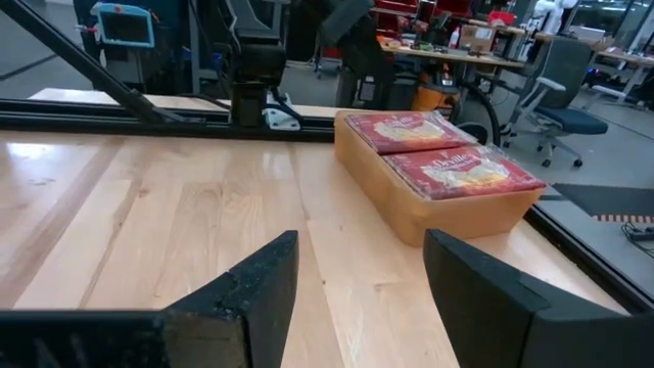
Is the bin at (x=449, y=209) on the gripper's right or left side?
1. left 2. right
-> 2. right
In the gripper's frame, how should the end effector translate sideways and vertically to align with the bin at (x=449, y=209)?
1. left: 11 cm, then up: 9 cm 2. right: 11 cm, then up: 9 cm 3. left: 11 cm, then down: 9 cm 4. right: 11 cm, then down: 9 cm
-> 4. right: 11 cm, then down: 9 cm
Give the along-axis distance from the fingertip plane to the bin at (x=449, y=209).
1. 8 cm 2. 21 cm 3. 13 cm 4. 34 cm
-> 2. 21 cm
